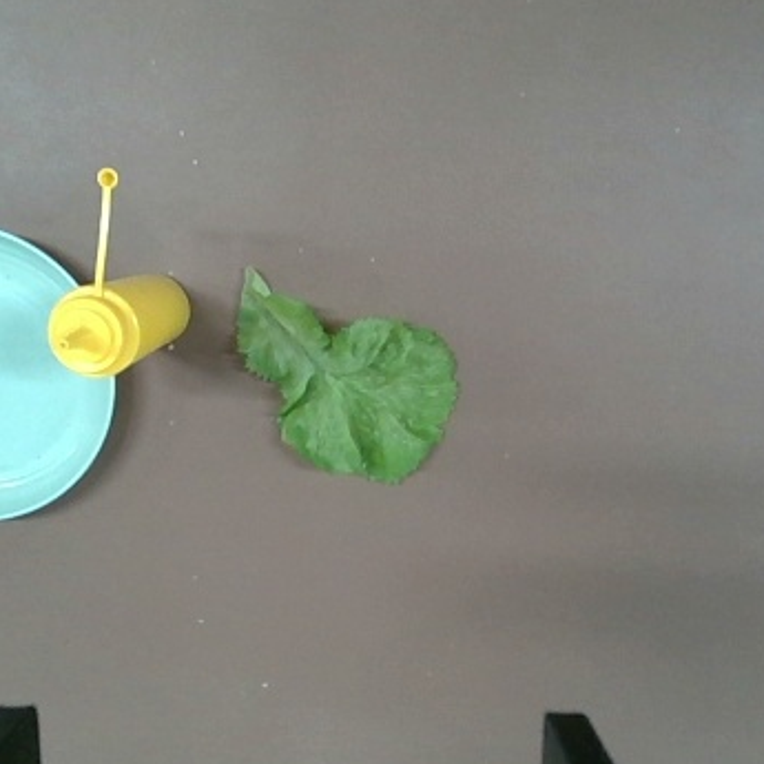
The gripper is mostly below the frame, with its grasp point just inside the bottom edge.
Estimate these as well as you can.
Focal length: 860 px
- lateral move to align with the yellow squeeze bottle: 105 millimeters to the left
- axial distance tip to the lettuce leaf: 419 millimeters
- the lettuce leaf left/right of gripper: right
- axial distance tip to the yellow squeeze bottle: 279 millimeters
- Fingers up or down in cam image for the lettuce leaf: up
